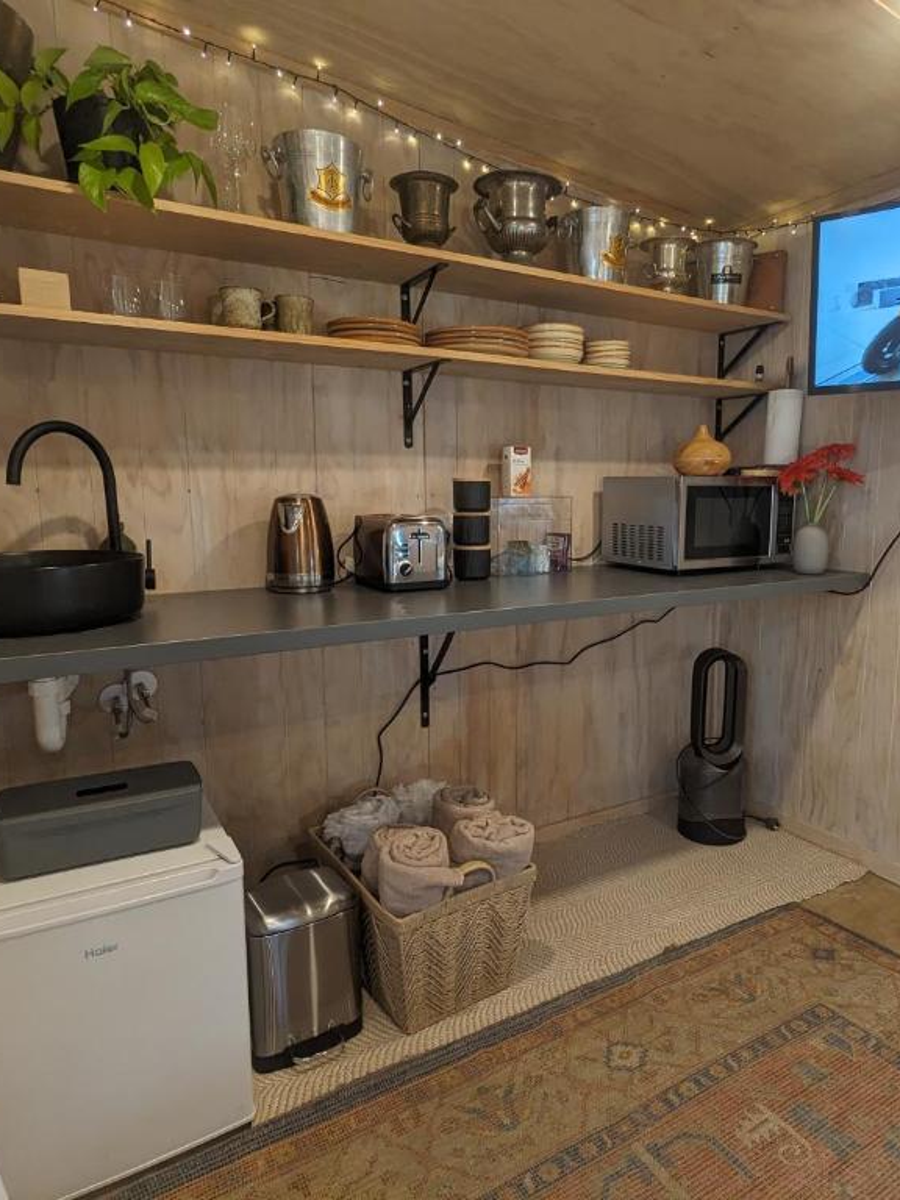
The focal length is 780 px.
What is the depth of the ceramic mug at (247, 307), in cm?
164.8
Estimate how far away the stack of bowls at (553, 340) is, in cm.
204.3
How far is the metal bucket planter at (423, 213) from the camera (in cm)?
181.1
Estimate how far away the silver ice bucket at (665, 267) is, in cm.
229.5
